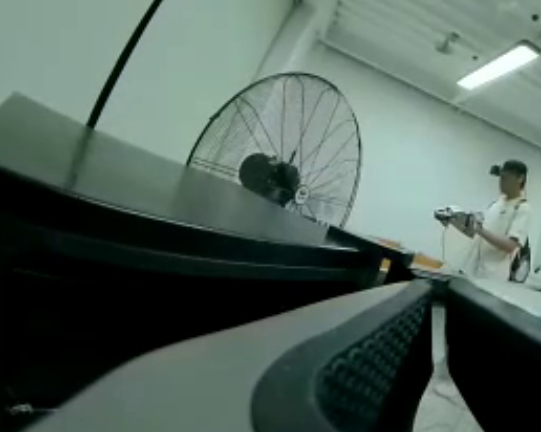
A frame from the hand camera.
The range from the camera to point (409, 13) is two hundred twenty centimetres.
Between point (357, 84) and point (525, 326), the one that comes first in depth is point (525, 326).
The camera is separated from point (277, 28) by two hundred forty-four centimetres.
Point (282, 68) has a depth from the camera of two hundred fifty-two centimetres.
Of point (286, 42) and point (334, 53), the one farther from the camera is point (334, 53).
